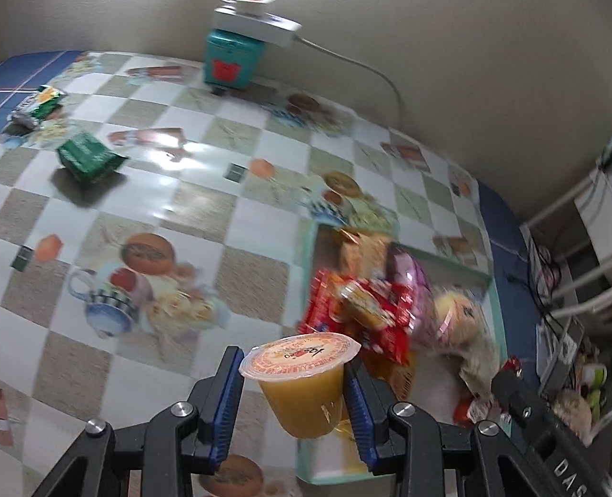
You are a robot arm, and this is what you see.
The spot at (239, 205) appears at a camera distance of 29.1 centimeters.
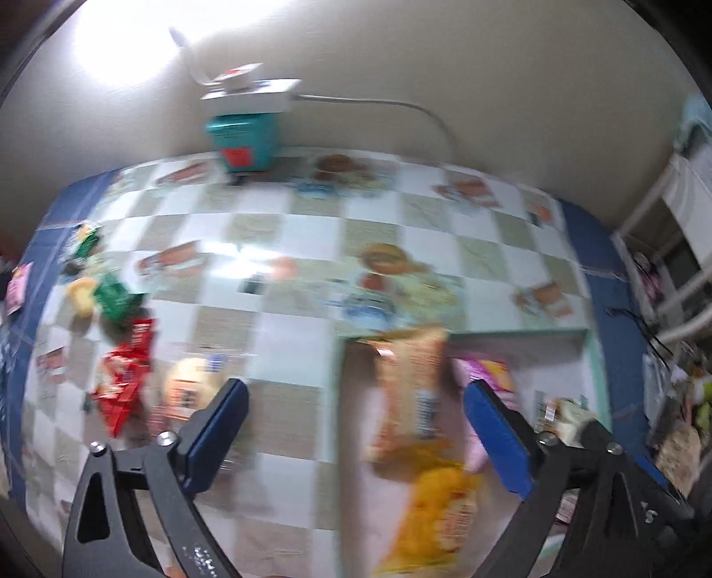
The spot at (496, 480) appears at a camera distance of 18.3 centimeters.
